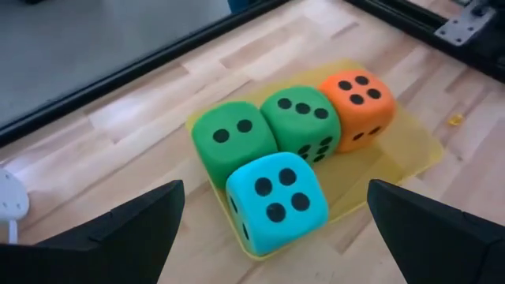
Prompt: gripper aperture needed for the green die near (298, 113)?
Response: My estimate is 0.075 m.

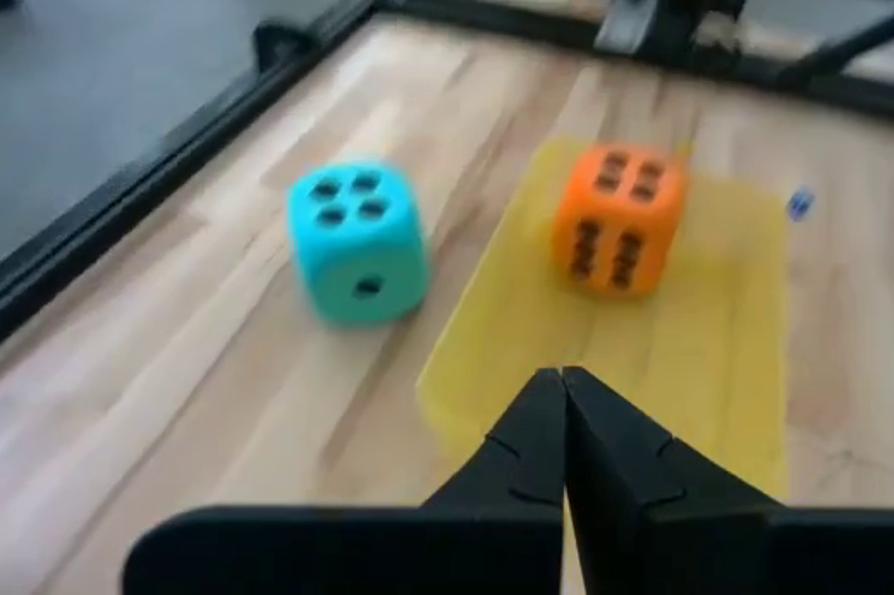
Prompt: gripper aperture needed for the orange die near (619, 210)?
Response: My estimate is 0.078 m.

